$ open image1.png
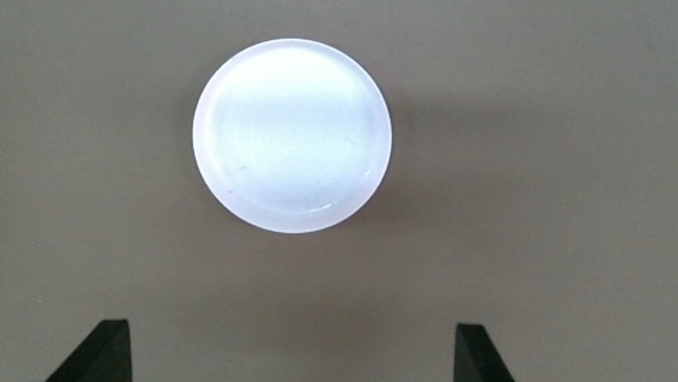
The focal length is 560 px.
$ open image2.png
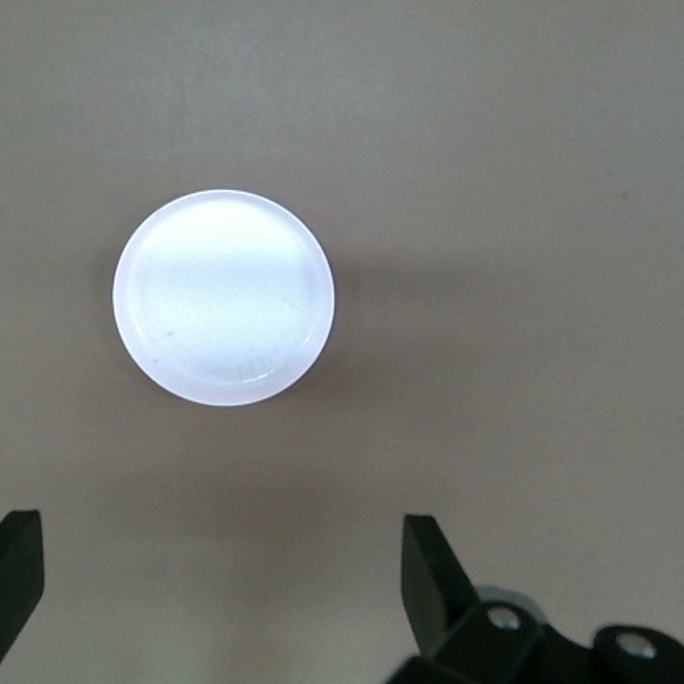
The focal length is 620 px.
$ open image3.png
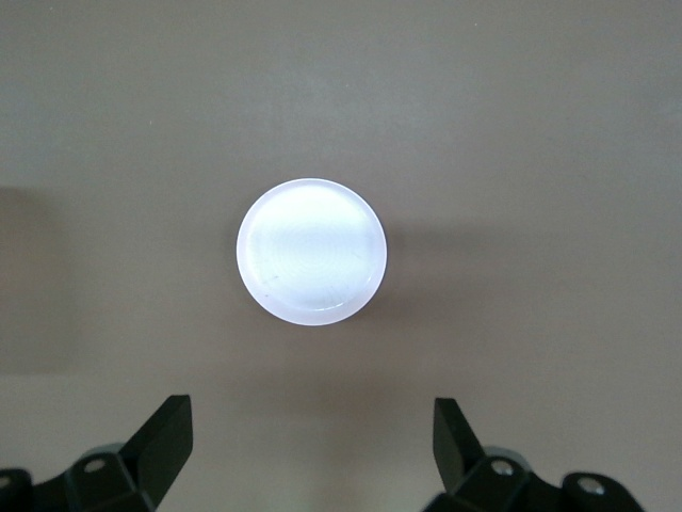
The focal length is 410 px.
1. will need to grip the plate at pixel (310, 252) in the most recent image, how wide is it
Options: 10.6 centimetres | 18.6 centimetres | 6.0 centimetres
18.6 centimetres
